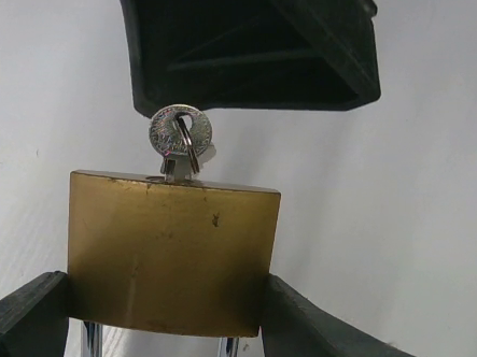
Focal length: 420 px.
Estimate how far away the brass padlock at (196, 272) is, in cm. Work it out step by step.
Real size ≈ 6.4 cm
Endpoints: (67, 269), (268, 274)
Size in pixels = sqrt((268 - 67)^2 + (274 - 269)^2) = 201 px
Distance from the camera = focal length * real size / size in pixels = 420 * 6.4 / 201 = 13.4 cm
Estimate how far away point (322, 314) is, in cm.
10.3
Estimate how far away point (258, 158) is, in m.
0.241
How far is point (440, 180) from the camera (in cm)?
23.3
